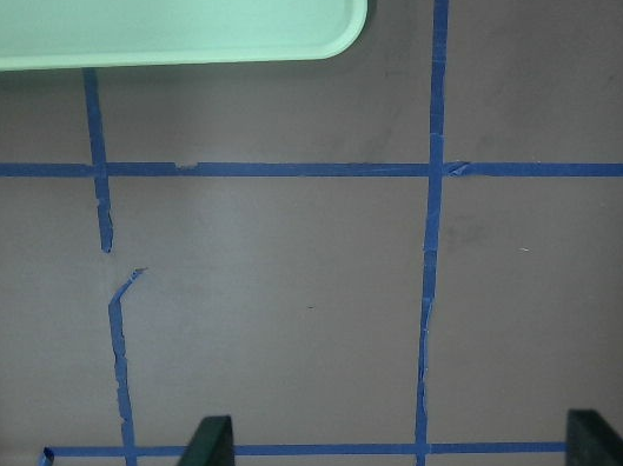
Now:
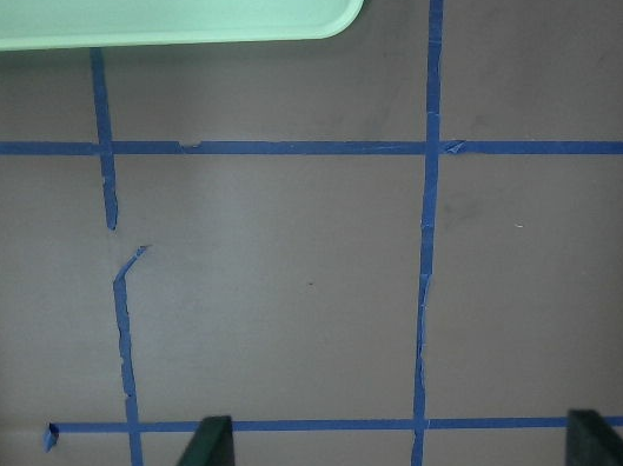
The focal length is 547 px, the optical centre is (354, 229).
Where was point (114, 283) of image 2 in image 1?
[110, 306]
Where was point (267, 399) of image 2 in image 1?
[266, 423]
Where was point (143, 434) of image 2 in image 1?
[139, 459]
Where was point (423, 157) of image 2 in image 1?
[426, 178]
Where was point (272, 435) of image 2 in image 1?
[271, 460]
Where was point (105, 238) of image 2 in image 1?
[100, 261]
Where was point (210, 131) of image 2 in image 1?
[207, 152]
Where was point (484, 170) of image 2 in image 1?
[489, 192]
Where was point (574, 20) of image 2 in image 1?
[582, 39]
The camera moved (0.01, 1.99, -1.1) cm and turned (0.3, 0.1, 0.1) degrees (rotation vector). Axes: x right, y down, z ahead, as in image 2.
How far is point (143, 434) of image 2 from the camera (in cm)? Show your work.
Match in image 1: (139, 459)
Lens distortion: small
With the camera's turn undone = (139, 459) rotated by (-0.3, -0.1, -0.1) degrees = (138, 463)
Parallax in y = 463 - 434 = 29 px
Pixels from centre = 463 - 229 = 234 px
Depth = (focal length × move down - pixels from centre × move ahead) / parallax = (547 × 1.99 - 234 × (-1.1)) / 29 = (1088.53 - (-257.4)) / 29 = 1345.93 / 29 = 46.4 cm
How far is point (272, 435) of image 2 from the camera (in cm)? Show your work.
Match in image 1: (271, 460)
Lens distortion: small
With the camera's turn undone = (271, 460) rotated by (-0.3, -0.1, -0.1) degrees = (270, 464)
Parallax in y = 464 - 435 = 29 px
Pixels from centre = 464 - 229 = 235 px
Depth = (focal length × move down - pixels from centre × move ahead) / parallax = (547 × 1.99 - 235 × (-1.1)) / 29 = (1088.53 - (-258.5)) / 29 = 1347.03 / 29 = 46.4 cm
